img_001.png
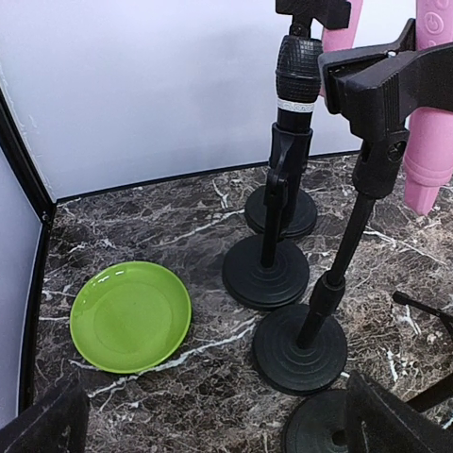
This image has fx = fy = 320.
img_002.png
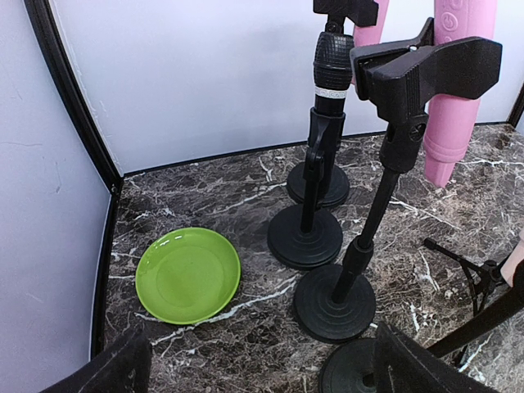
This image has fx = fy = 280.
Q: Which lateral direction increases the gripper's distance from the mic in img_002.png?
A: left
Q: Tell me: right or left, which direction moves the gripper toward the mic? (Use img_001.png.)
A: right
